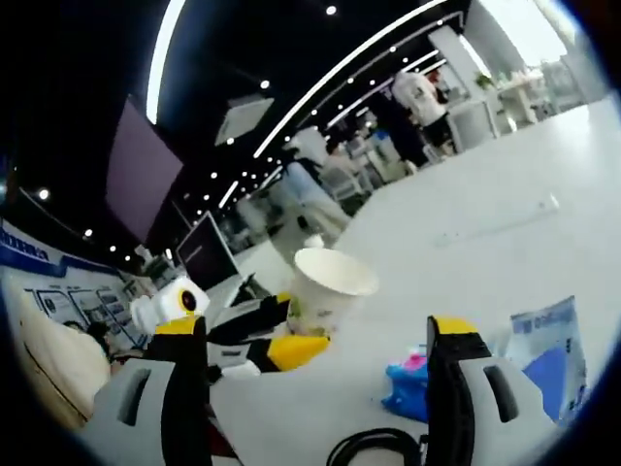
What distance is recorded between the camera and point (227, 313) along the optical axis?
214mm

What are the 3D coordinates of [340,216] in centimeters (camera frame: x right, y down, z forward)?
(36.4, -17.4, 294.9)

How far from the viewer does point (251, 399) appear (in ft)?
0.990

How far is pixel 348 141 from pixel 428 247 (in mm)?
3170

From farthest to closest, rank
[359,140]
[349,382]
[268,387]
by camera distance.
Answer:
[359,140] > [268,387] > [349,382]

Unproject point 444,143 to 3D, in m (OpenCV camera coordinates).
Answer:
(1.586, -1.047, 1.989)

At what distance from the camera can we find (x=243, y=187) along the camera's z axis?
16.700ft

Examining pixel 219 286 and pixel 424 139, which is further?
pixel 424 139

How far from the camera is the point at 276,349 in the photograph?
0.456 feet

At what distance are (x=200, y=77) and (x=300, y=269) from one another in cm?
309.7

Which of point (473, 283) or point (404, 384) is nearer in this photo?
point (404, 384)

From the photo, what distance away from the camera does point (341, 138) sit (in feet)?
10.423

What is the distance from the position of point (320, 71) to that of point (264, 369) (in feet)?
14.240

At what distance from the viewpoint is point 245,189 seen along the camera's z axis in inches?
201.98

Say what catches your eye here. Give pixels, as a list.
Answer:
- blue plastic packets (543,364)

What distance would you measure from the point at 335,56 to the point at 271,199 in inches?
148.30

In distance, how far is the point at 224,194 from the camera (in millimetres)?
4862

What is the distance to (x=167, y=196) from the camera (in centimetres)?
55.0
